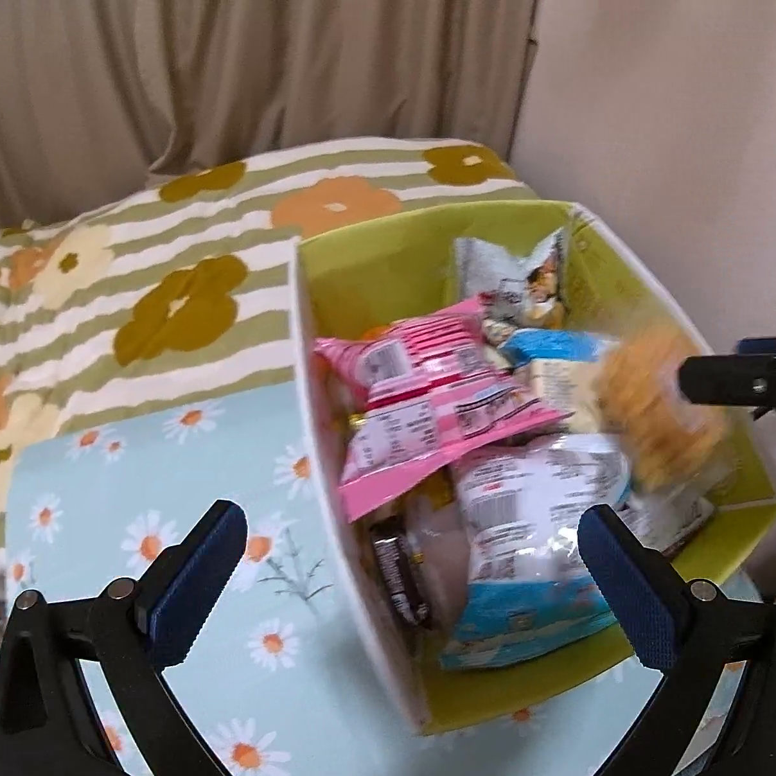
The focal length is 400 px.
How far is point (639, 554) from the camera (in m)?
0.081
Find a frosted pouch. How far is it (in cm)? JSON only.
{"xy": [533, 595], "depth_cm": 15.1}
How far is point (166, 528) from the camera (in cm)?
26.1
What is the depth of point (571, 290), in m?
0.351
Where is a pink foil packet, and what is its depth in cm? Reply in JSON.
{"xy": [437, 401], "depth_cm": 18.5}
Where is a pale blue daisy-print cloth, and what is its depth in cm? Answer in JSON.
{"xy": [279, 688], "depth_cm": 20.7}
